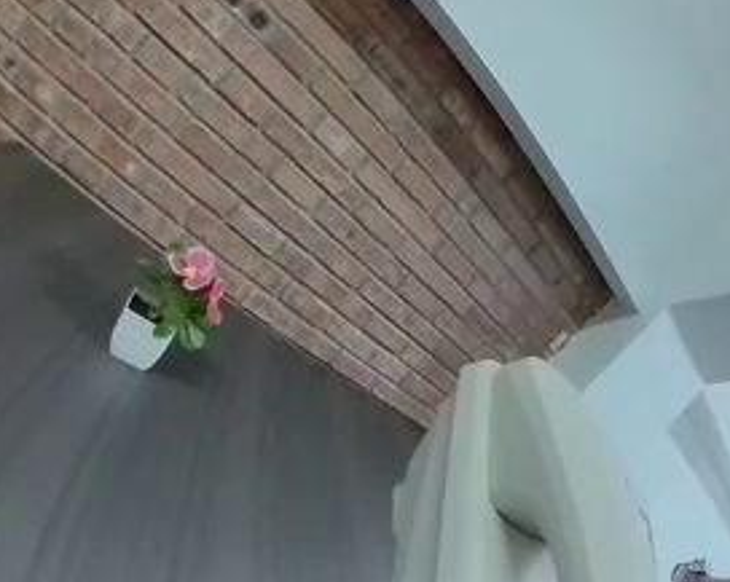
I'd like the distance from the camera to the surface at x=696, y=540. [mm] 1592 mm
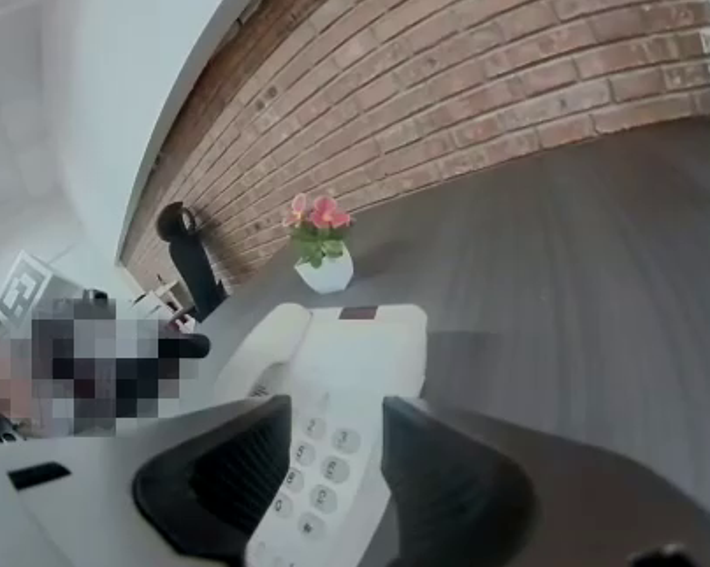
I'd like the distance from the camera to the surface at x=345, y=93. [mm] 580 mm
